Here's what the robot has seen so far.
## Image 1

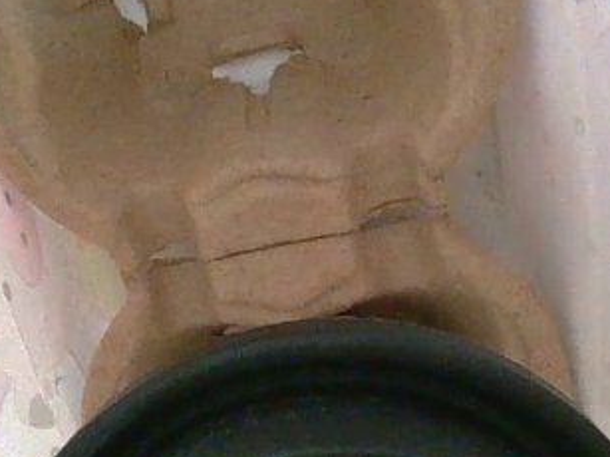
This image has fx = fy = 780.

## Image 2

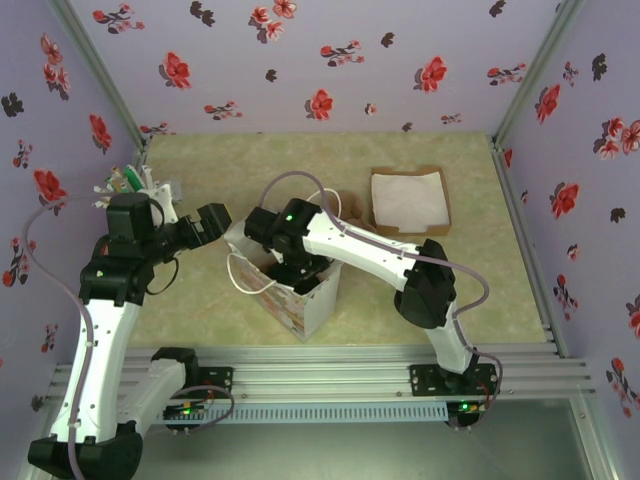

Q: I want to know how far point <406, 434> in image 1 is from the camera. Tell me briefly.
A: Seen from the camera, point <406, 434> in image 1 lies at a depth of 81 millimeters.
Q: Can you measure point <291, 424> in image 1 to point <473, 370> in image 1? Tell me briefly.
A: As the crow flies, point <291, 424> in image 1 to point <473, 370> in image 1 is 23 millimeters.
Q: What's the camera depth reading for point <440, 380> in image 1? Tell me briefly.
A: The range from the camera to point <440, 380> in image 1 is 90 millimeters.
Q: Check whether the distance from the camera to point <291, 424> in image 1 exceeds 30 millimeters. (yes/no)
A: yes
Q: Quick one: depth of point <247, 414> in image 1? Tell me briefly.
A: The distance between the lens and point <247, 414> in image 1 is 86 millimeters.
